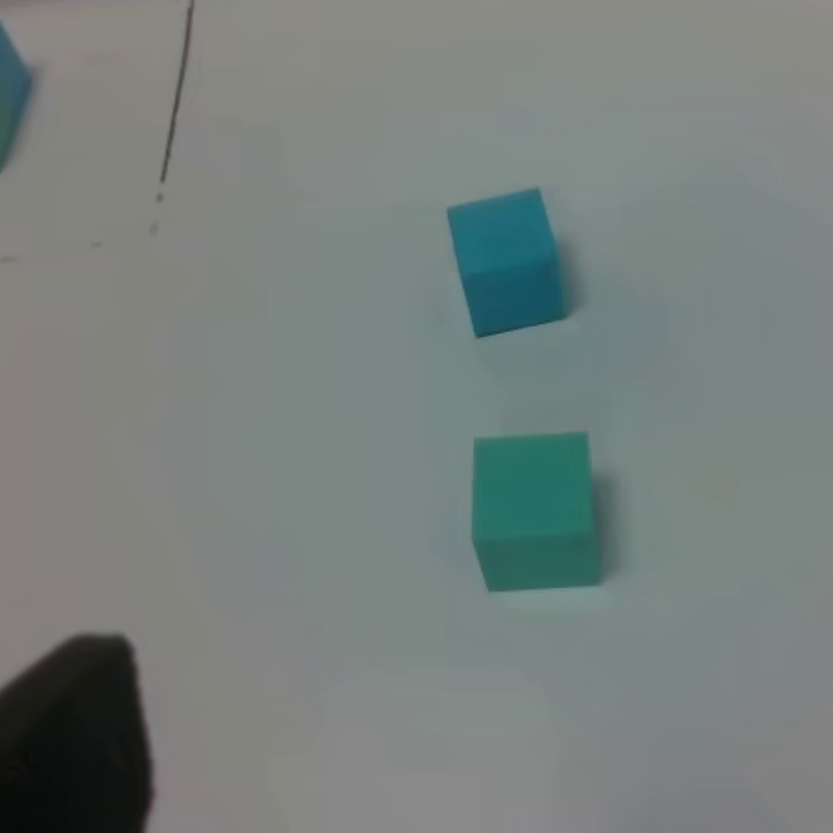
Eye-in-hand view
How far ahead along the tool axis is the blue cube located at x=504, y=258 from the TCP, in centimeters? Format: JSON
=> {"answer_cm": 33.0}
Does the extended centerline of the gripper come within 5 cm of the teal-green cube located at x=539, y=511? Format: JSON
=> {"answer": false}
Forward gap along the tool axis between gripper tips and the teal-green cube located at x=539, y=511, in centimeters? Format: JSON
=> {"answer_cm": 23.1}
